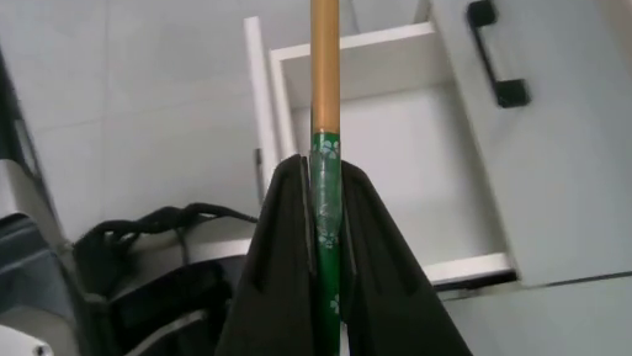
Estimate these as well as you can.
Is the drawer near [391, 147] less than 20 inches from the camera? Reply YES or NO. NO
How far off is the spot at [360, 83] from whoever took this picture (inches)? Just the number. 23.9
Could you estimate how far the spot at [598, 60] is from the camera (inches)? Just the number. 9.3
Tell me the distance between the camera and the spot at [88, 145]. Measure in inches. Just the number. 43.8
What is the depth separation between the spot at [591, 154] and the spot at [93, 37], the farther of the two (inches)? Just the number. 38.3
Guess how far the spot at [536, 121] is from the lens. Measure in inches. Just the number. 12.3
Need depth of the spot at [619, 25] from the camera. Measure in inches. Just the number. 8.3
distance the drawer near [391, 147] and the spot at [536, 121]
Measure in inches. Just the number. 12.5
